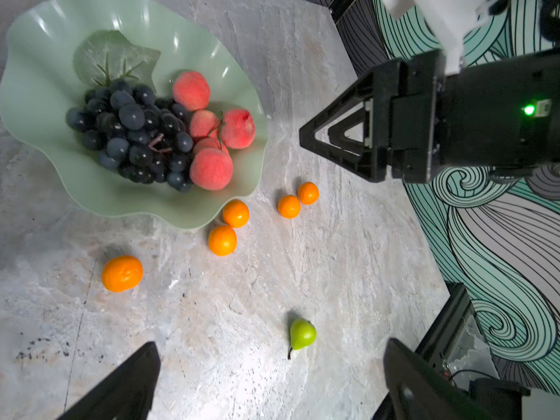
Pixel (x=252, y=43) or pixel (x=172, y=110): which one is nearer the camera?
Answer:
Pixel (x=172, y=110)
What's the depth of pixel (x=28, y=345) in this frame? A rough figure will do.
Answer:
About 18 centimetres
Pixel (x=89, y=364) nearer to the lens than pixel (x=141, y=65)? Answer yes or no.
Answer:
Yes
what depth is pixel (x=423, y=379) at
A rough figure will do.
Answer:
About 7 centimetres
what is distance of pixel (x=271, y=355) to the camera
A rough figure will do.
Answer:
About 28 centimetres
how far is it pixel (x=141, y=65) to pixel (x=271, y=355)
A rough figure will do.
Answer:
About 34 centimetres
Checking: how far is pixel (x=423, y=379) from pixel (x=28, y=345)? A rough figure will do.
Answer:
About 27 centimetres
